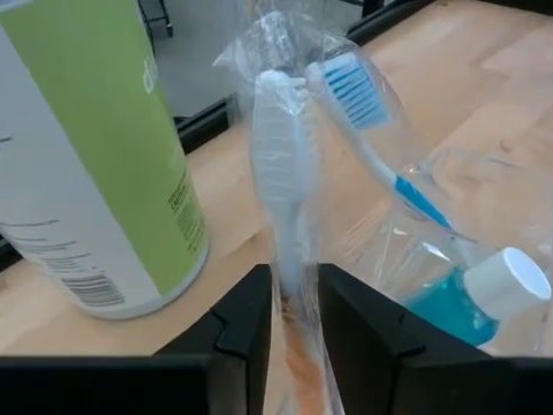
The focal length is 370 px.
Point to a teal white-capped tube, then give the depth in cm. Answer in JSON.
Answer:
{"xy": [485, 287], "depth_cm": 14.7}

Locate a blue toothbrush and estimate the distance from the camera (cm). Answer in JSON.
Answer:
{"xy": [356, 95], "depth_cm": 11.9}

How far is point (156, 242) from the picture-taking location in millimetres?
198

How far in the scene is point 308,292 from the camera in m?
0.11

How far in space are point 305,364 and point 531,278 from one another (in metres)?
0.09

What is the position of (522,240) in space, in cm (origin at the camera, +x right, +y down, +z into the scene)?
(16.3, 2.2, 25.4)

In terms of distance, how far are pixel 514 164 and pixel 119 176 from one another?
11.55 inches

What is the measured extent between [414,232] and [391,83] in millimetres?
196

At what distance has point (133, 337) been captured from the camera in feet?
0.73

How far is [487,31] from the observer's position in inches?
17.62

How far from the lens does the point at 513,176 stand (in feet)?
0.96

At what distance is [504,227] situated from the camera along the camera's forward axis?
262 mm

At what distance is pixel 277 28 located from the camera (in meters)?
0.11

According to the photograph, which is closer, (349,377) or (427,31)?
(349,377)

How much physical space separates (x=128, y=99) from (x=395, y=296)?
0.605 ft

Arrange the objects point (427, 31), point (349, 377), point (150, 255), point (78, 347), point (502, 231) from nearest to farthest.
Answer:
1. point (349, 377)
2. point (150, 255)
3. point (78, 347)
4. point (502, 231)
5. point (427, 31)

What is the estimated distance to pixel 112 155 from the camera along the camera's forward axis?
0.15 m

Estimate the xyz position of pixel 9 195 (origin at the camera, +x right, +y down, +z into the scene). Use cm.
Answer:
(-10.8, -0.5, 14.4)

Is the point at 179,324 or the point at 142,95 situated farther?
the point at 179,324

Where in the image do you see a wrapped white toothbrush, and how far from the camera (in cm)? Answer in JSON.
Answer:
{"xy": [281, 150], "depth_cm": 10.5}
